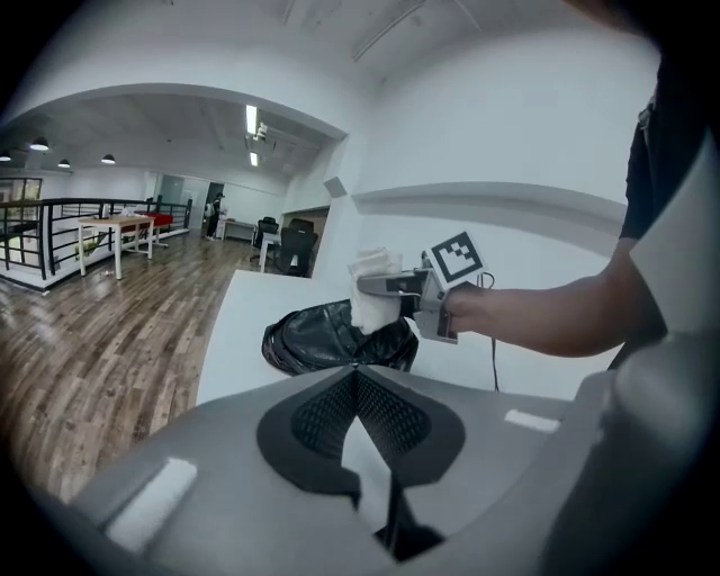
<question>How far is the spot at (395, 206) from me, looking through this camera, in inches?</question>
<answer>50.3 inches</answer>
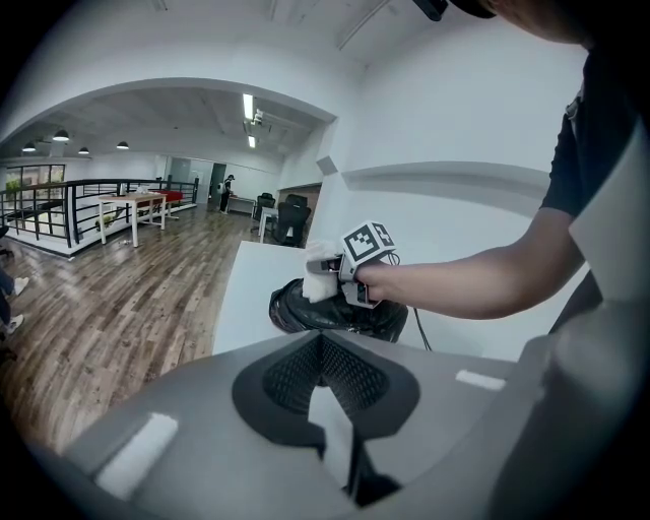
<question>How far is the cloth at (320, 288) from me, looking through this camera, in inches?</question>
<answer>14.2 inches</answer>
